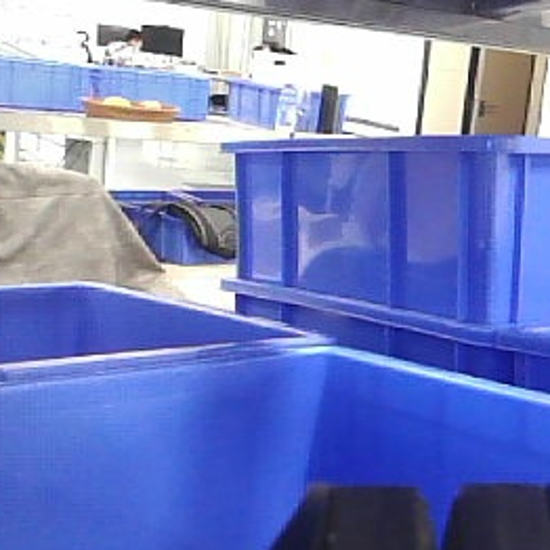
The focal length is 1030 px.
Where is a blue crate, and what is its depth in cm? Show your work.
Location: (475, 229)
Edges: (482, 137), (482, 322)
Apparent size = 322 - 137 = 185 px
Real size ~ 14.7 cm
Distance from the camera = focal length * real size / apparent size = 1030 * 14.7 / 185 = 81.8 cm
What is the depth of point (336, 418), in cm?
67.5
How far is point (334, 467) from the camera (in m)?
0.675
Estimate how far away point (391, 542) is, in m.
0.101
